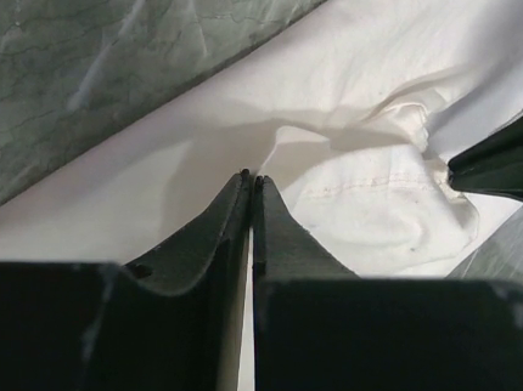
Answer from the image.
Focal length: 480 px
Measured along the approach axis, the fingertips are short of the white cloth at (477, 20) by 12.8 centimetres.
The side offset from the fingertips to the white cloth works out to 11.5 centimetres right.
